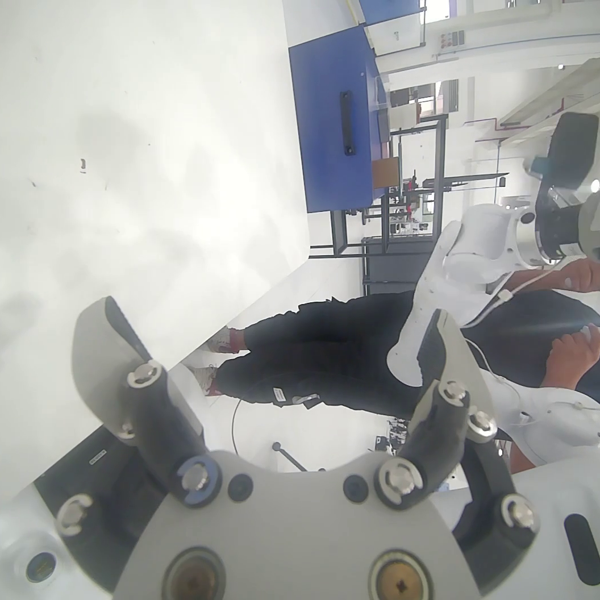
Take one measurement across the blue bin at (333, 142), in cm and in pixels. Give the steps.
Actual span ~ 40.4 cm
Edge pixels: (332, 33), (353, 208)
Span in the image = sqrt((353 - 332)**2 + (208 - 33)**2) = 176 px
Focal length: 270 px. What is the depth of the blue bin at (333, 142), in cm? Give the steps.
Distance from the camera = focal length * actual span / span in the image = 270 * 40.4 / 176 = 62.0 cm
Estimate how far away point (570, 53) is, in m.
3.552
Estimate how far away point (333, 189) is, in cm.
72.0
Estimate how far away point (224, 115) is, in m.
0.377
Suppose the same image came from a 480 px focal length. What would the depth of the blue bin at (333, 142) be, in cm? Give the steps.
Distance from the camera = focal length * actual span / span in the image = 480 * 40.4 / 176 = 110.2 cm
